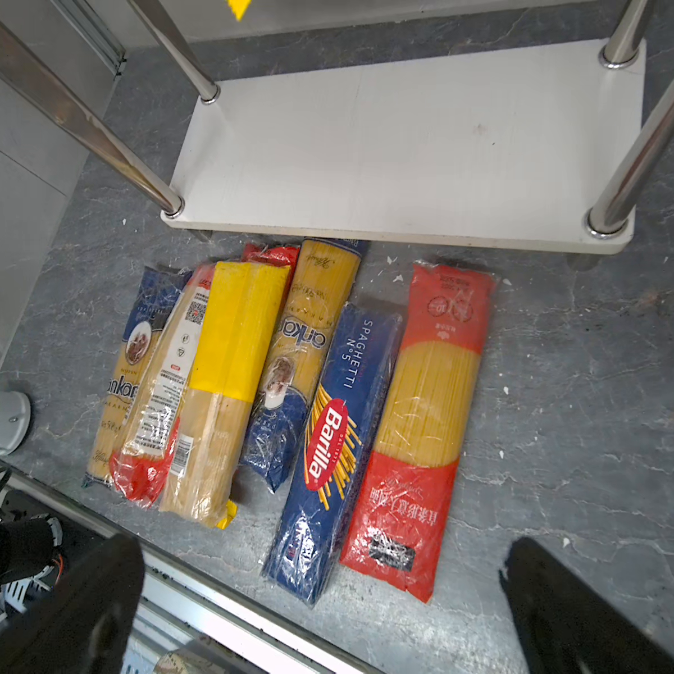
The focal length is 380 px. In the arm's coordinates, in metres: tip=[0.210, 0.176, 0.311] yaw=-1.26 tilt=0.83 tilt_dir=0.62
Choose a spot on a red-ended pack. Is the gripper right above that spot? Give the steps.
Red-ended pack: pixel (404, 501)
Going straight down, the gripper lands at: (415, 491)
Gap right in the image ~ -0.010 m
Gap up in the image ~ -0.008 m
Image right, in the arm's axes = (cos(yaw), sin(yaw)) = (cos(-1.26), sin(-1.26)) = (0.306, -0.952)
Image up, in the arm's axes = (-sin(yaw), cos(yaw)) = (0.952, 0.306)
Move = gap right * image right + gap up * image up = -0.010 * (0.306, -0.952) + (-0.008) * (0.952, 0.306) = (-0.011, 0.007) m
Goal = tip + move = (0.210, 0.176) + (-0.011, 0.007) = (0.199, 0.183) m
Distance to move = sqrt((-0.011)**2 + 0.007**2) = 0.013 m
Lined up (within 0.02 m)? 0.013 < 0.02, so yes
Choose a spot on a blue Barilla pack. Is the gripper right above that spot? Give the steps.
Blue Barilla pack: pixel (355, 377)
Going straight down, the gripper lands at: (415, 491)
Gap right in the image ~ -0.049 m
Gap up in the image ~ 0.099 m
Image right, in the arm's axes = (cos(yaw), sin(yaw)) = (cos(-1.26), sin(-1.26)) = (0.306, -0.952)
Image up, in the arm's axes = (-sin(yaw), cos(yaw)) = (0.952, 0.306)
Move = gap right * image right + gap up * image up = -0.049 * (0.306, -0.952) + 0.099 * (0.952, 0.306) = (0.079, 0.077) m
Goal = tip + move = (0.210, 0.176) + (0.079, 0.077) = (0.289, 0.253) m
Distance to move = sqrt(0.079**2 + 0.077**2) = 0.110 m
Lined up (within 0.02 m)? 0.110 >= 0.02, so no
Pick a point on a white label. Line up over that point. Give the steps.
White label: pixel (157, 417)
Going straight down, the gripper lands at: (415, 491)
Gap right in the image ~ -0.284 m
Gap up in the image ~ 0.073 m
Image right, in the arm's axes = (cos(yaw), sin(yaw)) = (cos(-1.26), sin(-1.26)) = (0.306, -0.952)
Image up, in the arm's axes = (-sin(yaw), cos(yaw)) = (0.952, 0.306)
Move = gap right * image right + gap up * image up = -0.284 * (0.306, -0.952) + 0.073 * (0.952, 0.306) = (-0.017, 0.293) m
Goal = tip + move = (0.210, 0.176) + (-0.017, 0.293) = (0.193, 0.469) m
Distance to move = sqrt((-0.017)**2 + 0.293**2) = 0.293 m
Lined up to begin with (within 0.02 m)? 0.293 >= 0.02, so no
